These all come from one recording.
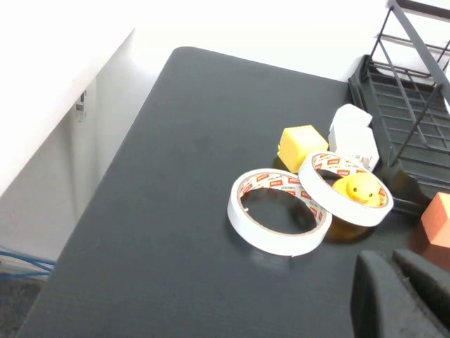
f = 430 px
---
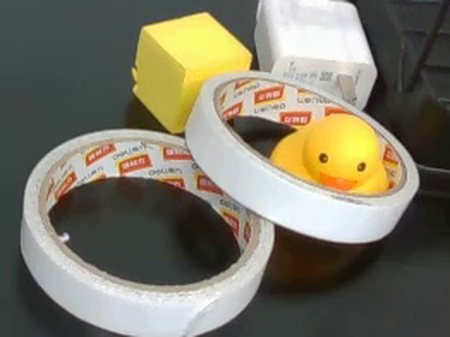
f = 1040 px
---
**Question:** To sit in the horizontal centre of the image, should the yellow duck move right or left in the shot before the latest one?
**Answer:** left

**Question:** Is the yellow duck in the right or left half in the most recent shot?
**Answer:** right

